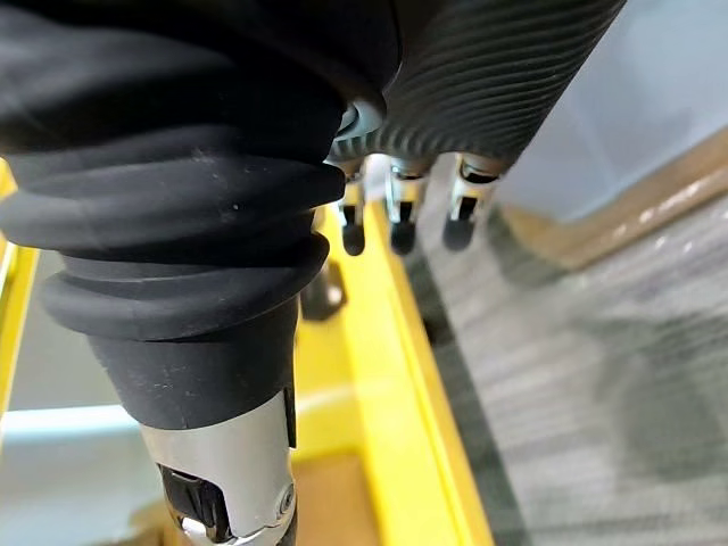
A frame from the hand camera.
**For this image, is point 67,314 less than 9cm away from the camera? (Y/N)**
Y

